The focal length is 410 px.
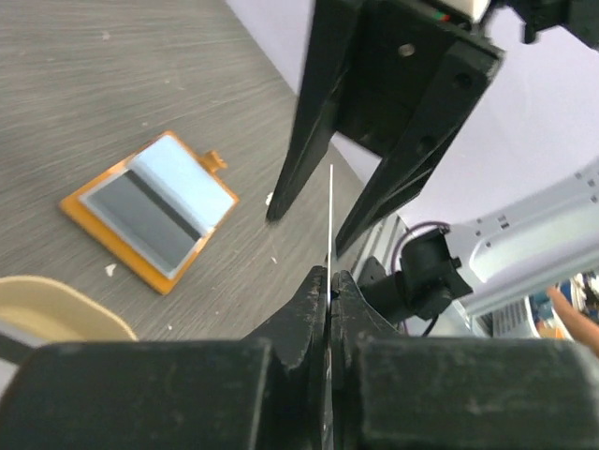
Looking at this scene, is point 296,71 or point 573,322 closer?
point 296,71

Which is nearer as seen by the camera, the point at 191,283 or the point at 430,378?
the point at 430,378

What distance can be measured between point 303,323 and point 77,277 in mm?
260

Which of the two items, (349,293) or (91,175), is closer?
(349,293)

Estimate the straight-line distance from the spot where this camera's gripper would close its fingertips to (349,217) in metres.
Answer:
0.06

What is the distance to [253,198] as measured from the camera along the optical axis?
491 mm

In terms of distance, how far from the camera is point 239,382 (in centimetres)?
3.2

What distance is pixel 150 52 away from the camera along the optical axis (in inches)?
19.03

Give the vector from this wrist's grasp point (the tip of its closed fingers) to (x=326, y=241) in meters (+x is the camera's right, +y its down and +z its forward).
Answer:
(0.028, 0.004, 0.415)

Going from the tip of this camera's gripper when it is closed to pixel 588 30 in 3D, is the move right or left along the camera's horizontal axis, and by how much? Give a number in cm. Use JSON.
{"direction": "right", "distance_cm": 16.2}

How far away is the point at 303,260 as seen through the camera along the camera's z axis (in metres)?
0.50

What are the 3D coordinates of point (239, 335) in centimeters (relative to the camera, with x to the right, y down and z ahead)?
(-5.4, 10.0, 37.4)

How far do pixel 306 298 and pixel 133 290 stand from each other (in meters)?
0.25

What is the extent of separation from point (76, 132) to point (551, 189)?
0.46m

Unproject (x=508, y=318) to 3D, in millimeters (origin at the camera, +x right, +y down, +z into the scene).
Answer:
(442, 197, 815)

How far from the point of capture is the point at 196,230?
1.266ft

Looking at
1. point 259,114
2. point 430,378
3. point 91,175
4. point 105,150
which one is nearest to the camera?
point 430,378

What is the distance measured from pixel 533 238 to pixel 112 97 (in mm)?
446

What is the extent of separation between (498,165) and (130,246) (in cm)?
62.3

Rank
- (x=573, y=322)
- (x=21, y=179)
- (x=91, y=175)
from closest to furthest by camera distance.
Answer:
(x=21, y=179) < (x=91, y=175) < (x=573, y=322)

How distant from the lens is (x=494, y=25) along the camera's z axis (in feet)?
1.98

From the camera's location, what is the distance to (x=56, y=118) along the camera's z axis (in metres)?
0.35

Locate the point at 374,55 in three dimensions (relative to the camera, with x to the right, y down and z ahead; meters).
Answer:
(0.035, -0.078, 0.185)

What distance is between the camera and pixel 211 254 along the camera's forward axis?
398mm

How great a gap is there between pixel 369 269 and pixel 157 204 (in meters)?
0.33

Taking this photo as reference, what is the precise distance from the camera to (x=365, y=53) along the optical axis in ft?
0.61

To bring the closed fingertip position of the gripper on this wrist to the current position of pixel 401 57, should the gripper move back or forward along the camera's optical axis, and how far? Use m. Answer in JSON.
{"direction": "forward", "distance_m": 0.032}
